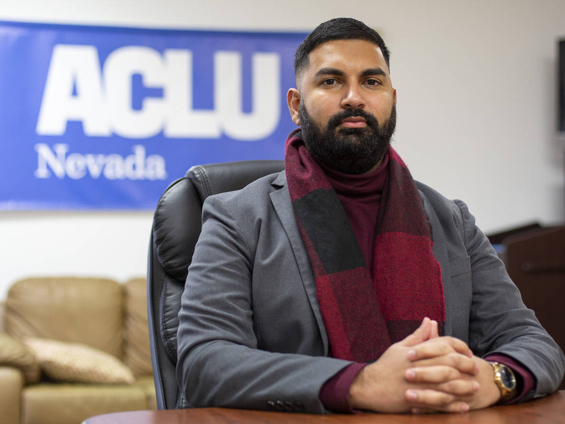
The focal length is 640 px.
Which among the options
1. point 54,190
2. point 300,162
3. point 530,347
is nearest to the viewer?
point 530,347

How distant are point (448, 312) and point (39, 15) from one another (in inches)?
128

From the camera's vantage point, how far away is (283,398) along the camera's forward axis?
1.02 m

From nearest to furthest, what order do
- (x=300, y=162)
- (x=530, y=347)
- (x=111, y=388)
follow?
(x=530, y=347)
(x=300, y=162)
(x=111, y=388)

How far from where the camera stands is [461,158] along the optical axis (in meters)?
4.00

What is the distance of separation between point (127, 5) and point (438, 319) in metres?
3.12

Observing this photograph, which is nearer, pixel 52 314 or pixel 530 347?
pixel 530 347

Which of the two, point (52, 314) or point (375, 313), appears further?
point (52, 314)

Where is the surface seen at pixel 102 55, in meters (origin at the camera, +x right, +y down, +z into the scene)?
(-1.04, -0.90, 3.73)

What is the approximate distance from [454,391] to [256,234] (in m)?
0.56

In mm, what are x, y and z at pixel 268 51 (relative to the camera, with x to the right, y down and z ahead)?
(-82, -962, 3857)

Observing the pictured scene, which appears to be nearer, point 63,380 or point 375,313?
point 375,313

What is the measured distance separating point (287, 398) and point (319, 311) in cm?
30

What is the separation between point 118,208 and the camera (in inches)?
148

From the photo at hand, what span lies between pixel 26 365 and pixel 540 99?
3.35 m

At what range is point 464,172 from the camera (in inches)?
158

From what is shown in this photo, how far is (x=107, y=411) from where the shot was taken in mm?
3003

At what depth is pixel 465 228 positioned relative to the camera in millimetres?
1520

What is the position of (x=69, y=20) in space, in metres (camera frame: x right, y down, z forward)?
(-1.24, -1.12, 3.76)

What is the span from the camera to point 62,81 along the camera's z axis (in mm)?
3704

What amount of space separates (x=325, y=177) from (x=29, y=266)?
2749 mm

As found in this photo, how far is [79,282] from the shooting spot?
144 inches

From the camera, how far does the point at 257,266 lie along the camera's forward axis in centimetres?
135
